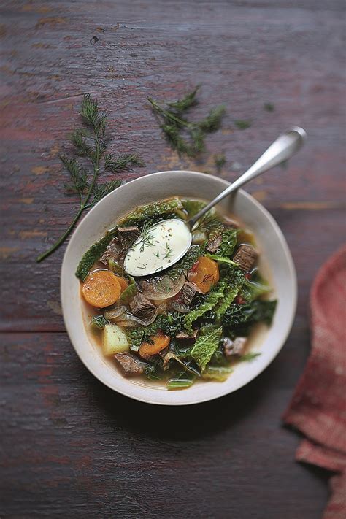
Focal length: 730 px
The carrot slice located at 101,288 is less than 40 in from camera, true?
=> Yes
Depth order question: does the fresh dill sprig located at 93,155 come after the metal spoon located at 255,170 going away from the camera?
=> No
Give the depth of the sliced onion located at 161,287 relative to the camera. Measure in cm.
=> 56.6 cm
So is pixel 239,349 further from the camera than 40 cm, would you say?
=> Yes
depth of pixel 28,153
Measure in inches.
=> 22.6 in
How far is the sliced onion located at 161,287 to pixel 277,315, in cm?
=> 17.2 cm
